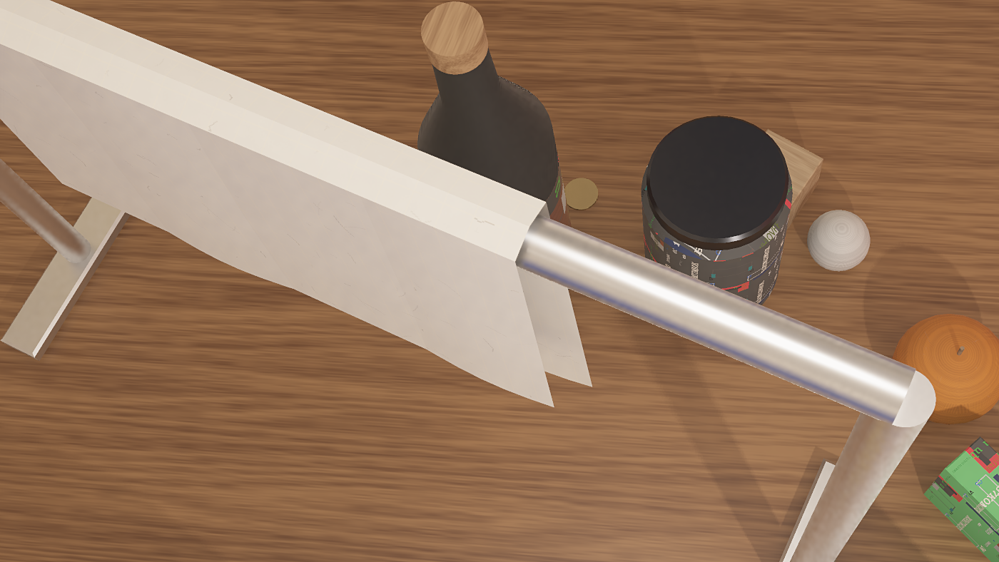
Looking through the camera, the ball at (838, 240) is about 85 cm away.
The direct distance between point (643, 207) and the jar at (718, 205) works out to 5 cm.
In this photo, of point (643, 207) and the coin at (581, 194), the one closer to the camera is point (643, 207).
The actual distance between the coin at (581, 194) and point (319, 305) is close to 20 cm.
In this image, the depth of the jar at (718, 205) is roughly 76 cm.
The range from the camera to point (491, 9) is 98 cm.
